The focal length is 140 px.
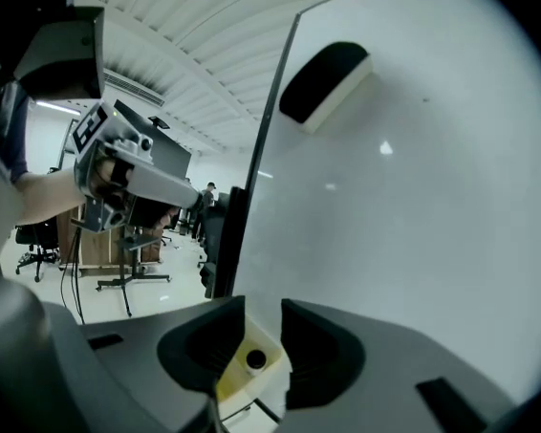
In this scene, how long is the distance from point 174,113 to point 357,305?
4.022 meters

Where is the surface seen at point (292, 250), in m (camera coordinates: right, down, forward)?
(0.021, 0.034, 0.139)

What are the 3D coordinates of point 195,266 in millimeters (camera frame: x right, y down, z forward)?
(-1310, 859, 2238)

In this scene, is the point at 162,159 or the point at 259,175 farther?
the point at 162,159

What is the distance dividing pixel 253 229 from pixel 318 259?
9.1cm

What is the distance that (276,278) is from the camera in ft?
0.476

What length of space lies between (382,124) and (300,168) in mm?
87

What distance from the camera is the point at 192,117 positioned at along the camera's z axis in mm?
2641

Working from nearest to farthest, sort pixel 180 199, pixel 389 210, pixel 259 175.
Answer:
pixel 389 210
pixel 180 199
pixel 259 175

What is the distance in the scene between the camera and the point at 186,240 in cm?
342.4

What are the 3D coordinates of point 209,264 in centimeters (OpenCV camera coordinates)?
(-43.3, 33.9, 94.0)

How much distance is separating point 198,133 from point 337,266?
4.431 meters

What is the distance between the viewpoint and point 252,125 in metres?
2.602

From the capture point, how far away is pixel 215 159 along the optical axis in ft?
14.311

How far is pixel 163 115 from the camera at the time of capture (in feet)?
7.893

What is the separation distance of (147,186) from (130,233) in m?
1.671

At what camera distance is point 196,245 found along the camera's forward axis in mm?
3284

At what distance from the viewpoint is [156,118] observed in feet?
3.297

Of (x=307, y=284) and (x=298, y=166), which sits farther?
(x=298, y=166)

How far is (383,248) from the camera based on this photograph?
8.7cm

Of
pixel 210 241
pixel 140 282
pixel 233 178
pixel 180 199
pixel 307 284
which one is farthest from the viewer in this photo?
pixel 233 178

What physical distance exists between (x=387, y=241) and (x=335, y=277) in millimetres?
49

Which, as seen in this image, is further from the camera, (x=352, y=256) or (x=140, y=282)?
(x=140, y=282)
